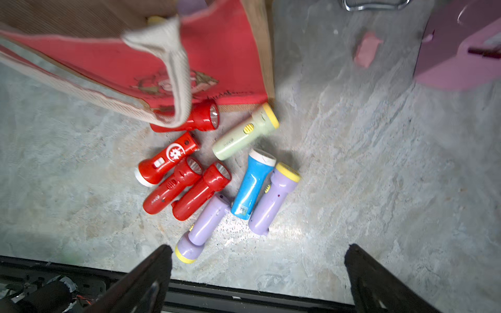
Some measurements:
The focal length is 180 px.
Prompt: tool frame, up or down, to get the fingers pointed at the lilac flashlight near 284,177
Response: Down

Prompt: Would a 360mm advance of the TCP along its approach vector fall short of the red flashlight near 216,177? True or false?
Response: False

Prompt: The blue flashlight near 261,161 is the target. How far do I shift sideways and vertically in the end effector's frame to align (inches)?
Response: Right 0.4in and down 2.0in

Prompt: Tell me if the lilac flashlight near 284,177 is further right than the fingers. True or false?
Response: True

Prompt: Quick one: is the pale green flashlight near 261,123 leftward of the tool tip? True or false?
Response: False

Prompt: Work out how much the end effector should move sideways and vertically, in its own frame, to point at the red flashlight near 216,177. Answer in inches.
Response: Left 2.6in and down 3.1in

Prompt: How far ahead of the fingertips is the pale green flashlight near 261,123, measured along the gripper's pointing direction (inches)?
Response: 8.7in

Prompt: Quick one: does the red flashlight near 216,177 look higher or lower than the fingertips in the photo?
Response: Higher

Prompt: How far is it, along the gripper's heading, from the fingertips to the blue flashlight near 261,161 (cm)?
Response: 19.3cm

